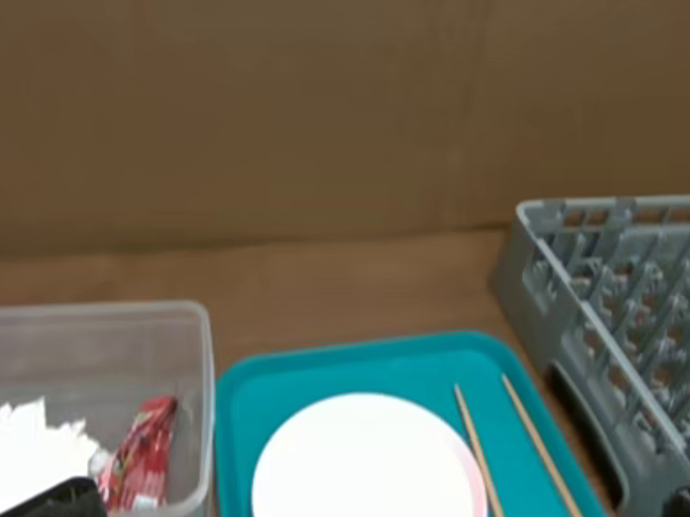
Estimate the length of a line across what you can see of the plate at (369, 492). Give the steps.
Actual span: about 18.6 cm
Edges: (252, 503), (485, 503)
Apparent span = 485 - 252 = 233 px
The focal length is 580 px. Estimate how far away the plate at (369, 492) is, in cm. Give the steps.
Depth = focal length * actual span / apparent span = 580 * 18.6 / 233 = 46.3 cm
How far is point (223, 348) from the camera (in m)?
0.577
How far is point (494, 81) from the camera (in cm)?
62.8
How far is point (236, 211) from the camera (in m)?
0.662
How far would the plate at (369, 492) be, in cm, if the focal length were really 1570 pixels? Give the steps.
Depth = focal length * actual span / apparent span = 1570 * 18.6 / 233 = 125.3 cm
